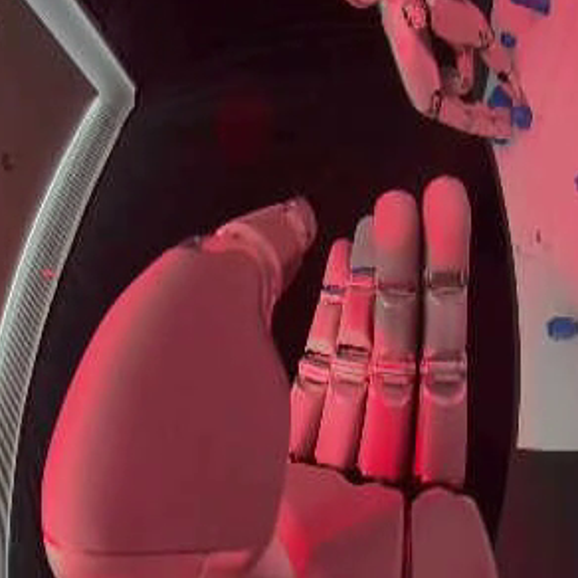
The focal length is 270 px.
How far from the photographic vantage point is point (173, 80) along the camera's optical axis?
136.5cm

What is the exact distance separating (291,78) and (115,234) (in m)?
0.978

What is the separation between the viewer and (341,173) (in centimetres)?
85.2

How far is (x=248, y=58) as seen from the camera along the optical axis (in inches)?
47.26

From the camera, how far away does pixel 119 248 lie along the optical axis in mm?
1033

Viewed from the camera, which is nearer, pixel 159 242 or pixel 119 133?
pixel 159 242

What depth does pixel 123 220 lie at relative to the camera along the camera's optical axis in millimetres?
1079

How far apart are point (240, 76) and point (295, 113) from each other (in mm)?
429

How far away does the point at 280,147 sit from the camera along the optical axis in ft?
3.120

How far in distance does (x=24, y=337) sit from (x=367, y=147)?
159.1 cm

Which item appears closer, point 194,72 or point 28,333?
point 28,333

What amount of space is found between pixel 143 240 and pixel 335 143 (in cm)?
80.9

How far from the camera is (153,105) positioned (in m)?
1.338

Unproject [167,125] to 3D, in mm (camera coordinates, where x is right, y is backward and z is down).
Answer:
(-616, -1211, -691)

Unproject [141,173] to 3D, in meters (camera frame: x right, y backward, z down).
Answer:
(-0.711, -1.147, -0.466)

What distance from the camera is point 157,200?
3.432 feet

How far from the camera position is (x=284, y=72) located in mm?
1087

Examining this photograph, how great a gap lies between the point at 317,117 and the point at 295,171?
21.9 cm

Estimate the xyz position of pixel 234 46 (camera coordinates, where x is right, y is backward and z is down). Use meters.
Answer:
(-0.281, -1.275, -1.106)

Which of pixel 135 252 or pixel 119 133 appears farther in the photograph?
pixel 119 133

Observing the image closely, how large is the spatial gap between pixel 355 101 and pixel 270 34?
2.273 ft
